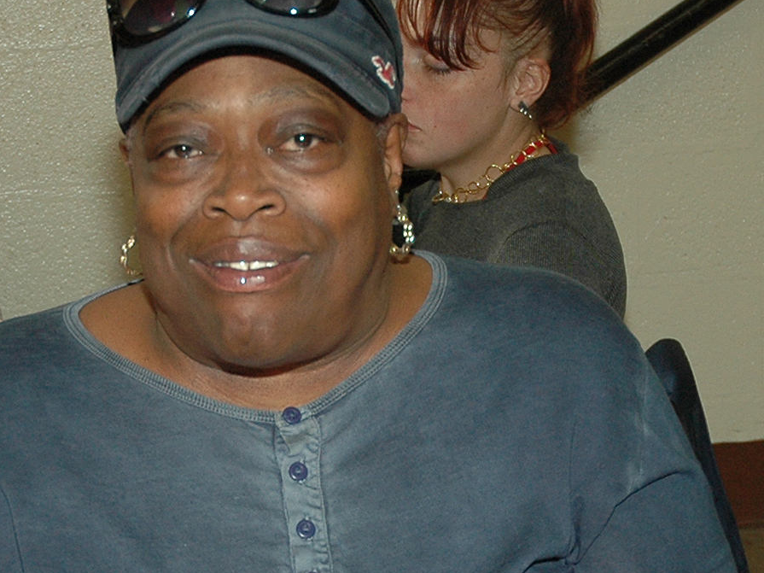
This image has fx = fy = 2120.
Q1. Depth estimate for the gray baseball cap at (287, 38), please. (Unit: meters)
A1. 1.213 meters

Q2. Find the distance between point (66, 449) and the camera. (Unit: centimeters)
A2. 126.4 centimeters

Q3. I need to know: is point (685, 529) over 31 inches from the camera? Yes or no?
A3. yes

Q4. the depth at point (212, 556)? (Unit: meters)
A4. 1.251 meters

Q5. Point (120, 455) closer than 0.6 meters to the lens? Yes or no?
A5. no

